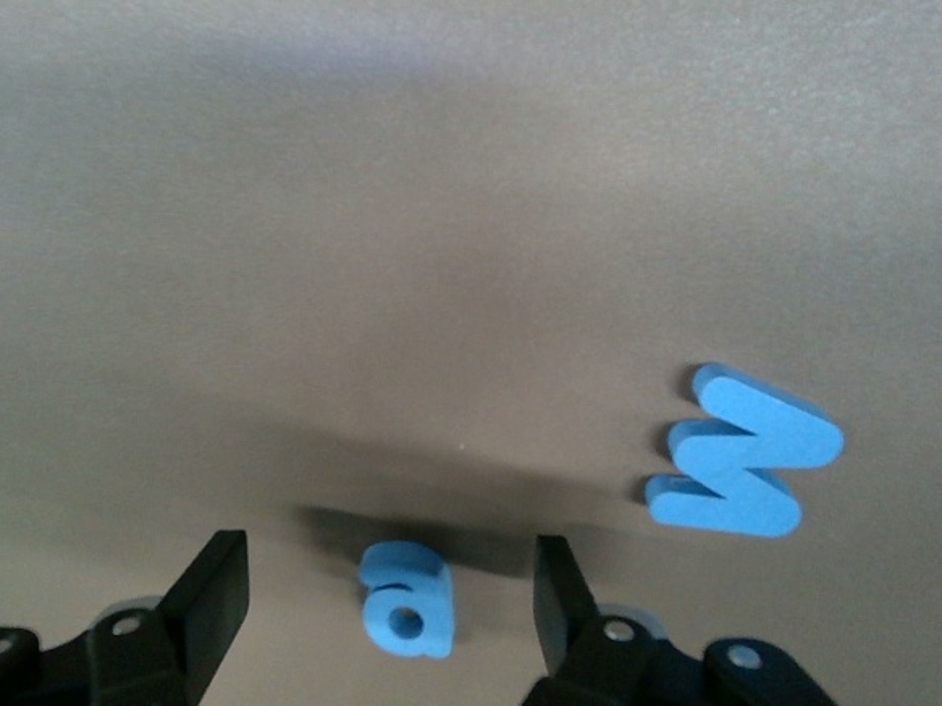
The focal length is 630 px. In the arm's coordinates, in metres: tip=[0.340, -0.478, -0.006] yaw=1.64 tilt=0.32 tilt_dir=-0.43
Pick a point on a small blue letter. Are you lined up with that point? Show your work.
Small blue letter: pixel (409, 606)
Spot straight below the gripper: (390, 576)
Gap right in the picture ≈ 0.006 m
Gap up in the picture ≈ -0.007 m
Picture right, in the arm's axes = (cos(yaw), sin(yaw)) = (cos(1.64), sin(1.64)) = (-0.069, 0.998)
Picture up, in the arm's axes = (-sin(yaw), cos(yaw)) = (-0.998, -0.069)
Move = gap right × picture right + gap up × picture up = 0.006 × (-0.069, 0.998) + (-0.007) × (-0.998, -0.069) = (0.007, 0.006) m
Goal = tip + move = (0.340, -0.478) + (0.007, 0.006) = (0.347, -0.472) m
Length of the move = √(0.007² + 0.006²) = 0.009 m
Lined up (within 0.02 m)? 0.009 < 0.02, so yes
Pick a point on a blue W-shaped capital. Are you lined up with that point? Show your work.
Blue W-shaped capital: pixel (765, 428)
Spot straight below the gripper: (390, 576)
Gap right in the picture ≈ 0.083 m
Gap up in the picture ≈ 0.050 m
Picture right, in the arm's axes = (cos(yaw), sin(yaw)) = (cos(1.64), sin(1.64)) = (-0.069, 0.998)
Picture up, in the arm's axes = (-sin(yaw), cos(yaw)) = (-0.998, -0.069)
Move = gap right × picture right + gap up × picture up = 0.083 × (-0.069, 0.998) + 0.050 × (-0.998, -0.069) = (-0.056, 0.079) m
Goal = tip + move = (0.340, -0.478) + (-0.056, 0.079) = (0.284, -0.399) m
Length of the move = √((-0.056)² + 0.079²) = 0.097 m
Lined up (within 0.02 m)? 0.097 ≥ 0.02, so no
